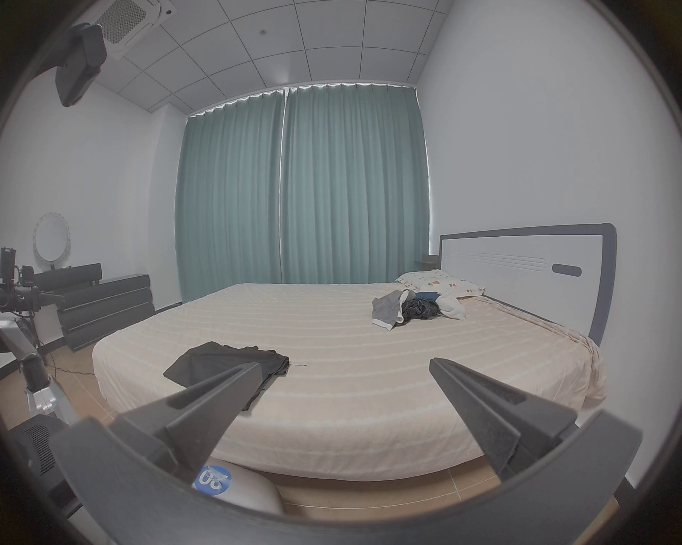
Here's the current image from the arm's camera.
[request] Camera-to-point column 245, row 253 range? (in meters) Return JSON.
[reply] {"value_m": 2.06}
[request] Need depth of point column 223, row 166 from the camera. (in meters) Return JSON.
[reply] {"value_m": 1.90}
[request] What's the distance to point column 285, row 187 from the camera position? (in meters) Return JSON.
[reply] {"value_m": 1.93}
